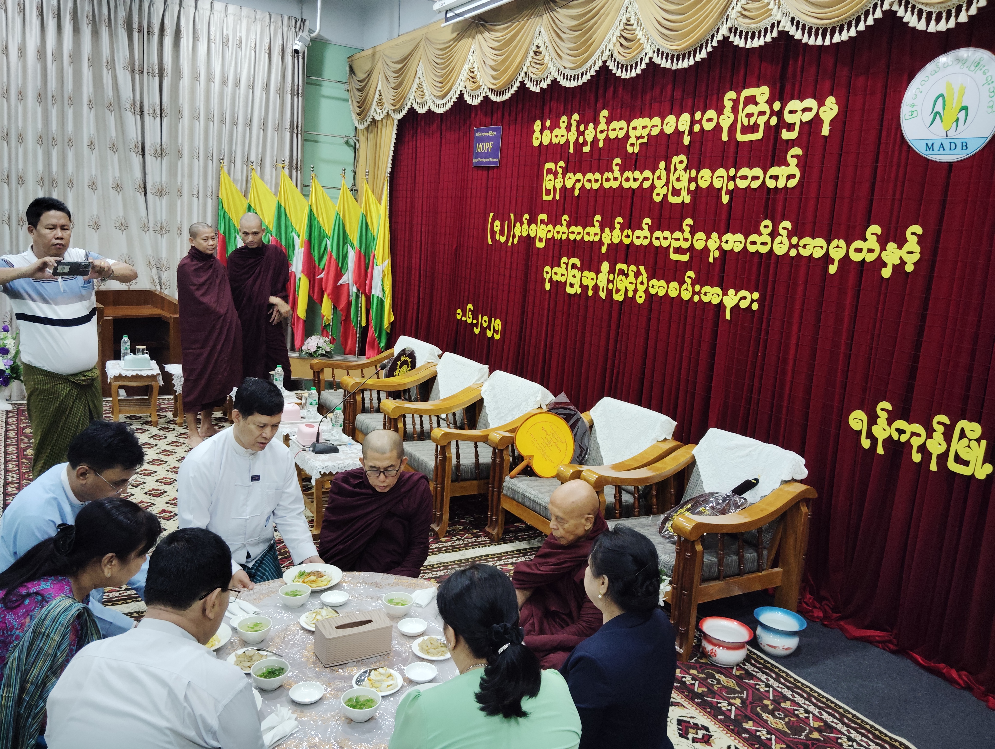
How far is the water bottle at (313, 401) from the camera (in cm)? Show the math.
Endpoints: (314, 387), (312, 420)
Physical size ≈ 20.1 cm
Size in pixels = √((314 − 312)² + (420 − 387)²) = 33 px
Focal length ≈ 810 px
Depth = focal length × physical size / size in pixels = 810 × 20.1 / 33 = 493.4 cm
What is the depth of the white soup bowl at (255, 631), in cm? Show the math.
Endpoints: (236, 625), (271, 625)
Physical size ≈ 11.7 cm
Size in pixels = 271 − 236 = 35 px
Depth = focal length × physical size / size in pixels = 810 × 11.7 / 35 = 270.8 cm
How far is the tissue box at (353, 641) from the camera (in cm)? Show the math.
Endpoints: (314, 645), (392, 627)
Physical size ≈ 26.0 cm
Size in pixels = √((392 − 314)² + (645 − 627)²) = 80 px
Depth = focal length × physical size / size in pixels = 810 × 26.0 / 80 = 263.2 cm
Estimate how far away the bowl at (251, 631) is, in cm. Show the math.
Endpoints: (235, 624), (271, 624)
Physical size ≈ 11.8 cm
Size in pixels = 271 − 235 = 36 px
Depth = focal length × physical size / size in pixels = 810 × 11.8 / 36 = 265.5 cm
